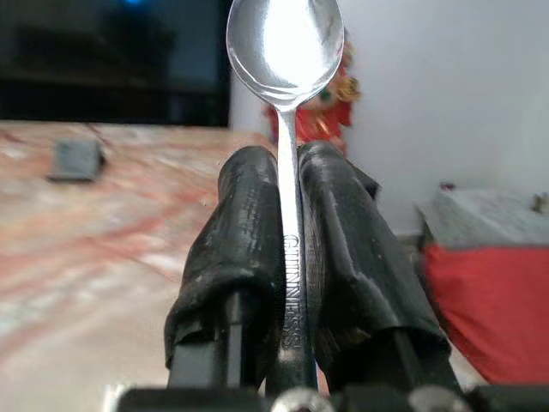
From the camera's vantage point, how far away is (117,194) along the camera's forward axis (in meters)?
0.436

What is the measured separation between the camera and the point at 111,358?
0.226 meters

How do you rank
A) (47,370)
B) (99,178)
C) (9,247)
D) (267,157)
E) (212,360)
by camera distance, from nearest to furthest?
(212,360)
(267,157)
(47,370)
(9,247)
(99,178)

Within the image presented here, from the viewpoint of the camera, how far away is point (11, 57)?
852 millimetres

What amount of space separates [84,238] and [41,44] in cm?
77.3

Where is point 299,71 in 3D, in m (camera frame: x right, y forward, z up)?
(0.009, 0.114, 0.043)

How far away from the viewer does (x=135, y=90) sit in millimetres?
952

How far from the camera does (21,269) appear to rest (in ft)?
0.961

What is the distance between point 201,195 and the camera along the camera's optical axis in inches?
18.13

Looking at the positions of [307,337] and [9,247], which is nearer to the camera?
[307,337]

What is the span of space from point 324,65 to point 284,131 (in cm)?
2.6

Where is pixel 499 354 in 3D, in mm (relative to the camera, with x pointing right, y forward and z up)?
(307, 453, -208)

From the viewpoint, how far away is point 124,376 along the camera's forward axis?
216 mm

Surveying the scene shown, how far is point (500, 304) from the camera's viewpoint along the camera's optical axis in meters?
0.504

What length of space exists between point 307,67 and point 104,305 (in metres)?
0.245

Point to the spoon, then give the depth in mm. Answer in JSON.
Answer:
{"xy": [285, 51], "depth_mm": 114}

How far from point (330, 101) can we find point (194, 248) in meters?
1.018

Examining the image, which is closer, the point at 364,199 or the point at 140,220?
the point at 364,199
